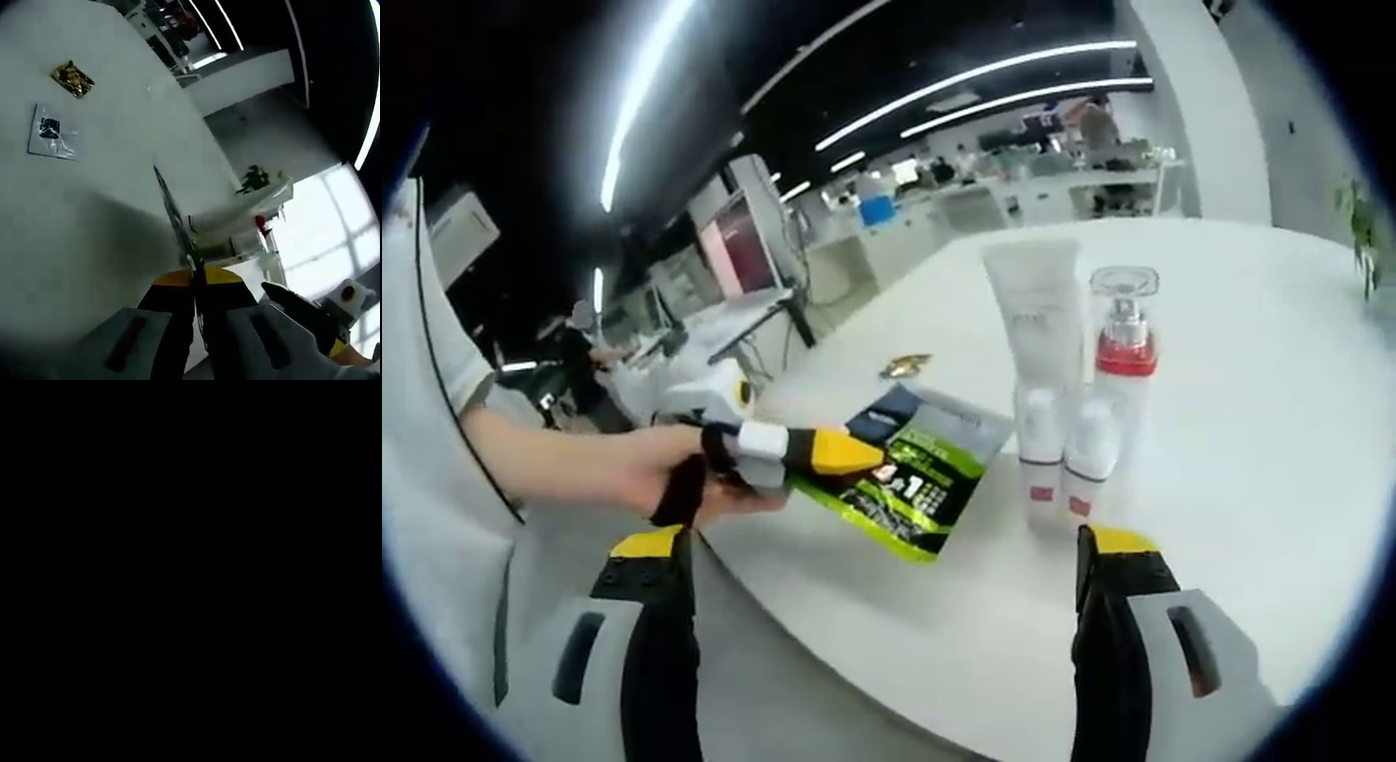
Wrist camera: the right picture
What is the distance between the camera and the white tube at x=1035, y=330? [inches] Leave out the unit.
7.1
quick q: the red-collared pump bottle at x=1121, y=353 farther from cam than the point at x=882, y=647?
no
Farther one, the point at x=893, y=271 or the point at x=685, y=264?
point at x=685, y=264
